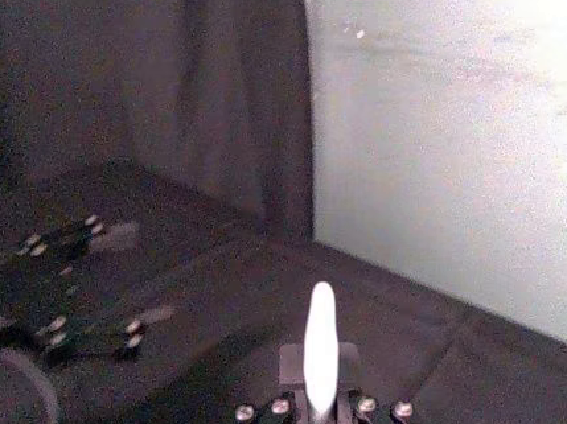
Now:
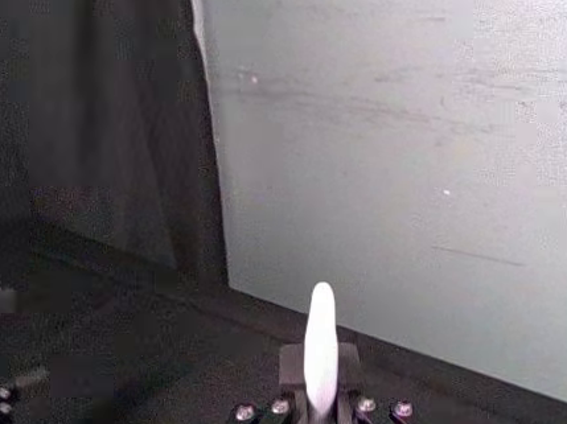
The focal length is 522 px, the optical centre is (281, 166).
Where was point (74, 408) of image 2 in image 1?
[183, 349]
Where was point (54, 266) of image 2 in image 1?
[155, 208]
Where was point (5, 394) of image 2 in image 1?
[135, 327]
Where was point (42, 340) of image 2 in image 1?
[149, 279]
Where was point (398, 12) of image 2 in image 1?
out of view
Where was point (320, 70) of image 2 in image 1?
[434, 26]
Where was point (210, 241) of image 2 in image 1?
[299, 197]
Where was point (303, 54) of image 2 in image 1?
[416, 8]
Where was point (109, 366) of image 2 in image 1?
[214, 311]
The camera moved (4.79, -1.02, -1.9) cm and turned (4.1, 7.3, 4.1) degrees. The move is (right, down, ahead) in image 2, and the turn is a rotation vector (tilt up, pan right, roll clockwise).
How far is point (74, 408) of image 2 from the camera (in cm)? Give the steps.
In image 1: (183, 349)
Lens distortion: small
Corrected for the turn = (183, 349) rotated by (-4.1, -7.3, -4.1) degrees = (124, 408)
Parallax in x = 124 - 74 = 50 px
Pixels from centre = 124 - 281 = -157 px
Depth = (focal length · move right - pixels from centre · move ahead) / parallax = (522 · 4.79 - (-157) · (-1.9)) / 50 = (2500.38 - 298.3) / 50 = 2202.08 / 50 = 44.0 cm
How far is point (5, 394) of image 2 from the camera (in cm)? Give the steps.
In image 1: (135, 327)
Lens distortion: small
Corrected for the turn = (135, 327) rotated by (-4.1, -7.3, -4.1) degrees = (70, 391)
Parallax in x = 70 - 5 = 65 px
Pixels from centre = 70 - 281 = -211 px
Depth = (focal length · move right - pixels from centre · move ahead) / parallax = (522 · 4.79 - (-211) · (-1.9)) / 65 = (2500.38 - 400.9) / 65 = 2099.48 / 65 = 32.3 cm
